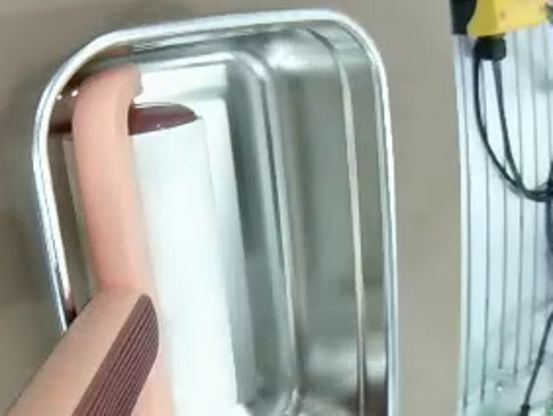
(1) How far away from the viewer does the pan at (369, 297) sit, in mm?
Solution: I'd estimate 270 mm.
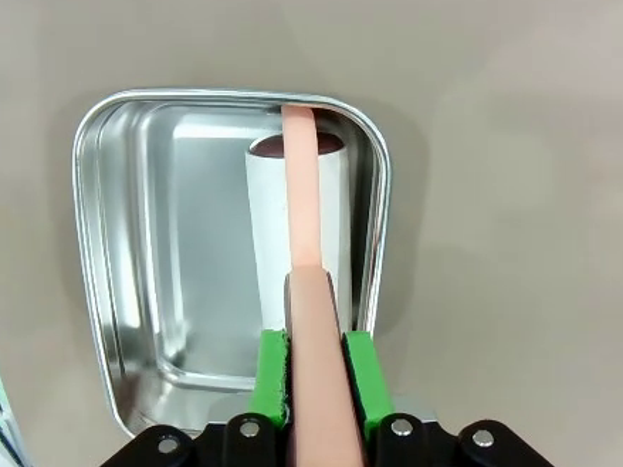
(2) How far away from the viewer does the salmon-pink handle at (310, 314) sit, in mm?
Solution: I'd estimate 153 mm.
